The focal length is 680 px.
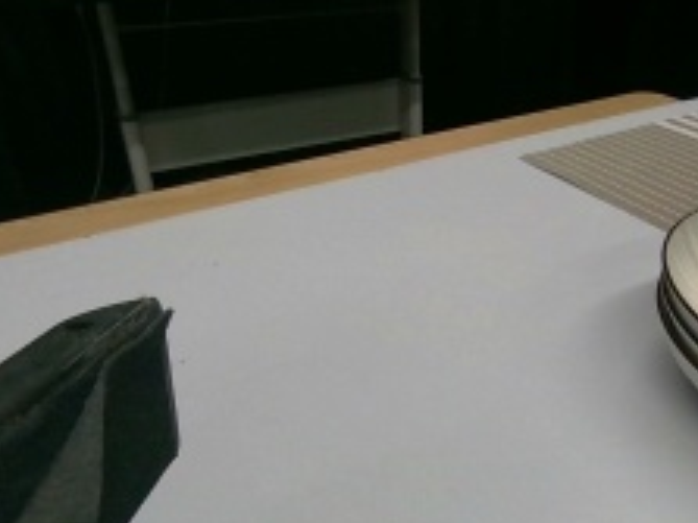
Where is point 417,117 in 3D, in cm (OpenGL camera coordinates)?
(19.7, 40.1, -191.0)

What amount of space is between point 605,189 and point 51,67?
145.2cm

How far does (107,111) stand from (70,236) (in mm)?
1302

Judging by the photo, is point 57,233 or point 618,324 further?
point 57,233

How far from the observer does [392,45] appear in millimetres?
1849

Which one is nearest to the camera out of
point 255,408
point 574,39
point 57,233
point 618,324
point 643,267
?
point 255,408

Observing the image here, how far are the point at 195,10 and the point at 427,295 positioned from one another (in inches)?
58.04

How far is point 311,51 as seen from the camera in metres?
1.778

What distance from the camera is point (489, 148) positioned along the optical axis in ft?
1.768

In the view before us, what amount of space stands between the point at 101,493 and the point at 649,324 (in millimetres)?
297

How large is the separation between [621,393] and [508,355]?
53 millimetres

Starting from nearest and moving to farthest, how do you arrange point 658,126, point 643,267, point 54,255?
point 643,267 < point 54,255 < point 658,126

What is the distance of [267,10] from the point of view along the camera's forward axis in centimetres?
169.8

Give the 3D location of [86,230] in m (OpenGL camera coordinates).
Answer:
(-0.168, 0.020, -0.468)

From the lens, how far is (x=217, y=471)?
0.832 feet

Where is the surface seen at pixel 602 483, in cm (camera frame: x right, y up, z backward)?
(9.1, -8.0, -23.2)

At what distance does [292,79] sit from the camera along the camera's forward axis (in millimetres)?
1791

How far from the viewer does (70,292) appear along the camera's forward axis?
0.378m

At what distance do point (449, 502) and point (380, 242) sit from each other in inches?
7.89

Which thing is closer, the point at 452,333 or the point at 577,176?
the point at 452,333

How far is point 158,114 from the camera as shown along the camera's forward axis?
1702mm

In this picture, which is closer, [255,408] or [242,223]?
[255,408]

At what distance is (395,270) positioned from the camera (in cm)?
37.6
